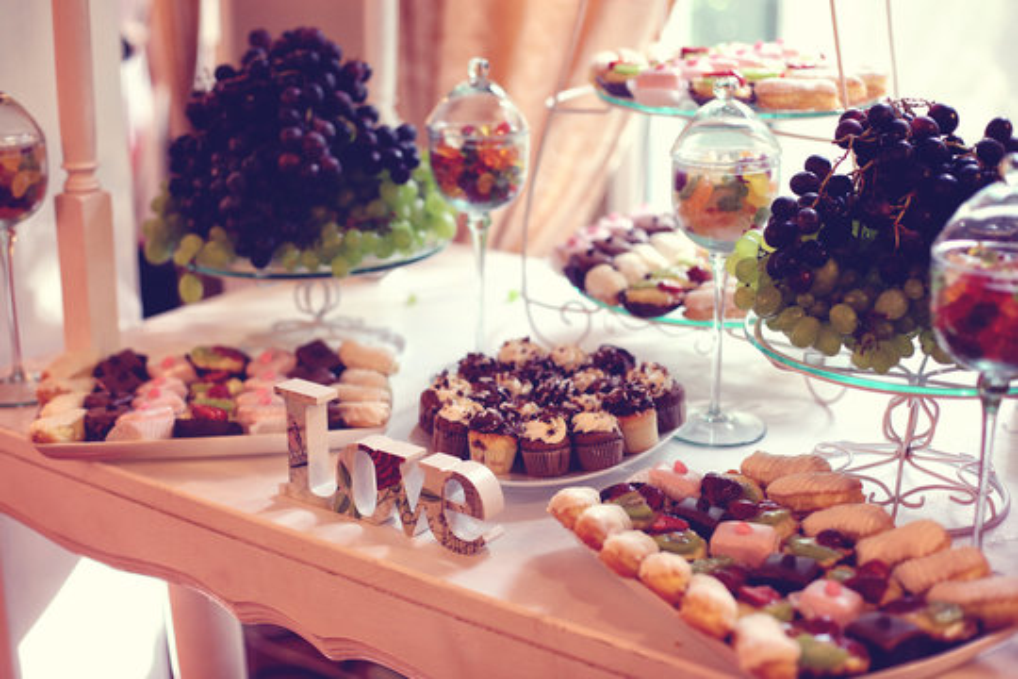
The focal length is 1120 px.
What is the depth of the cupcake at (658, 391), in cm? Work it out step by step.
Opposite edges: (642, 361), (676, 429)
Actual size ≈ 9.5 cm
Size in pixels = √((676 - 642)² + (429 - 361)²) = 76 px
Depth = focal length × actual size / size in pixels = 1120 × 9.5 / 76 = 140.0 cm
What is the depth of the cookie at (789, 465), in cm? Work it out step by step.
Opposite edges: (740, 465), (831, 470)
Actual size ≈ 9.9 cm
Size in pixels = √((831 - 740)² + (470 - 465)²) = 91 px
Depth = focal length × actual size / size in pixels = 1120 × 9.9 / 91 = 121.8 cm
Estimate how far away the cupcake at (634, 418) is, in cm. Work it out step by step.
Opposite edges: (620, 385), (648, 450)
Actual size ≈ 8.4 cm
Size in pixels = √((648 - 620)² + (450 - 385)²) = 71 px
Depth = focal length × actual size / size in pixels = 1120 × 8.4 / 71 = 132.5 cm
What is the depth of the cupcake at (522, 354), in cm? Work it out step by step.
Opposite edges: (497, 361), (543, 346)
Actual size ≈ 6.6 cm
Size in pixels = √((543 - 497)² + (361 - 346)²) = 48 px
Depth = focal length × actual size / size in pixels = 1120 × 6.6 / 48 = 154.0 cm
